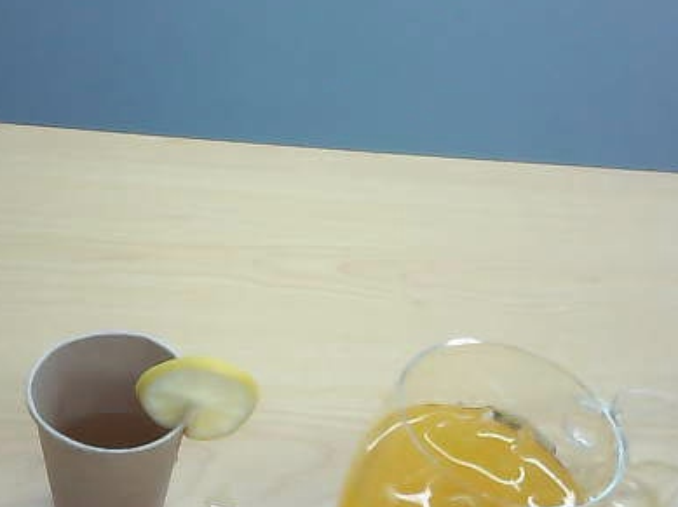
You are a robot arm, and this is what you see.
Compare the depth of pixel (530, 499) and pixel (133, 35); which is closer to the camera?
=> pixel (530, 499)
Compare the depth of pixel (649, 302) and pixel (84, 324); which is closer to the camera?
=> pixel (84, 324)
Compare the depth of pixel (187, 377) and pixel (356, 236); which is closer to the camera?
=> pixel (187, 377)
Can you estimate how far pixel (389, 21) is from pixel (187, 377) in inches?
=> 58.5 in
At what distance from the camera does pixel (389, 21) appear in inches?
=> 67.2 in
Can you estimate how far pixel (84, 324) is from pixel (133, 35) in inches?
=> 48.7 in
Straight-line distance, pixel (530, 499) to pixel (356, 236) in inches?
=> 16.1 in
